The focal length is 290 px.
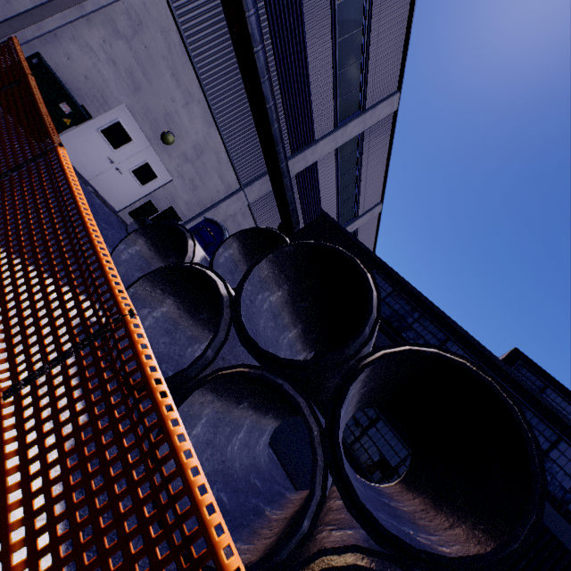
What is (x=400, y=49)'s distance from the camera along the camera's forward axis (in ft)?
44.3

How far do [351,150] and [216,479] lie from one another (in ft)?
55.3

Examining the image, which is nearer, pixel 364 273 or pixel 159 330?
pixel 364 273

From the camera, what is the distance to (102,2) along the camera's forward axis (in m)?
7.11

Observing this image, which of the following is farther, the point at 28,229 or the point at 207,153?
the point at 207,153

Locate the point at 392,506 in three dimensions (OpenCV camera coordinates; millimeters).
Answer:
(1616, 3348, 4328)

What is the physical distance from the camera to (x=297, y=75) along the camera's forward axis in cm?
1148

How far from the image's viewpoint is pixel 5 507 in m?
1.61

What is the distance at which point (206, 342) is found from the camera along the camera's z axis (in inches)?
273

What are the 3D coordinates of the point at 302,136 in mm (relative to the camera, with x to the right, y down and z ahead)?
(790, -7106, 13656)

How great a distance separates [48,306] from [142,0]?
9.59 m

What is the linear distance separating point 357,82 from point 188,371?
15296mm

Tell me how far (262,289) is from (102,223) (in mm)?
6516

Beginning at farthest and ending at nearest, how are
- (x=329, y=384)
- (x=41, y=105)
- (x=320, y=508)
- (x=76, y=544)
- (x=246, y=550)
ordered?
(x=41, y=105) > (x=329, y=384) > (x=246, y=550) > (x=320, y=508) > (x=76, y=544)

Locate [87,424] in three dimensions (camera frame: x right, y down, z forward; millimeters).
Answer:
(-1256, 882, 1814)

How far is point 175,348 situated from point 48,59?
8242 millimetres

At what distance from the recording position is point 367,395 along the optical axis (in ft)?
18.7

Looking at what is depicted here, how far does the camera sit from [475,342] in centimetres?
984

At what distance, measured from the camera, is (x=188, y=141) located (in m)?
10.8

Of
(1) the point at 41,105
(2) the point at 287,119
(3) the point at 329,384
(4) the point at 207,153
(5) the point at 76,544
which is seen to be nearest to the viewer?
(5) the point at 76,544

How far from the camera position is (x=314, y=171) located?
15727 millimetres

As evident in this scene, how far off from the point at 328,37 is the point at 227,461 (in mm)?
14478

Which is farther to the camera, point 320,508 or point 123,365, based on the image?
point 320,508
